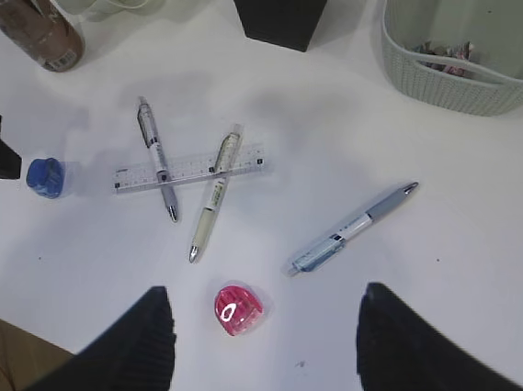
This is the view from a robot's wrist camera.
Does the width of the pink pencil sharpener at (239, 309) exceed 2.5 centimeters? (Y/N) Y
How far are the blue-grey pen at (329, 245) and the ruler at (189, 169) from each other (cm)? ~16.3 centimeters
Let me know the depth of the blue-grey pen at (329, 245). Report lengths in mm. ~413 millimeters
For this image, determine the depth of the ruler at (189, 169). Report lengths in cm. ~46.3 centimeters
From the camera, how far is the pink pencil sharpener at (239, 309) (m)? ~0.404 meters
